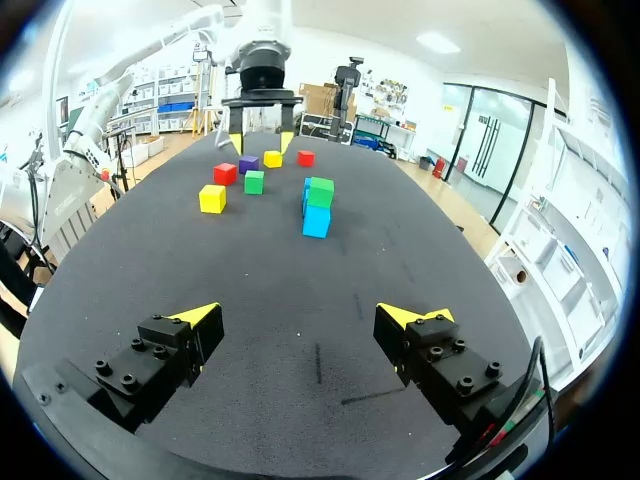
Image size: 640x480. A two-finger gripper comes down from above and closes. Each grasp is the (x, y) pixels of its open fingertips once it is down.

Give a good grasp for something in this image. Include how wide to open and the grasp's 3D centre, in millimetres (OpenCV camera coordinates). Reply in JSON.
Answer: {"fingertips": [[197, 202], [230, 205]], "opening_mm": 53, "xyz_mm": [-132, -41, 282]}

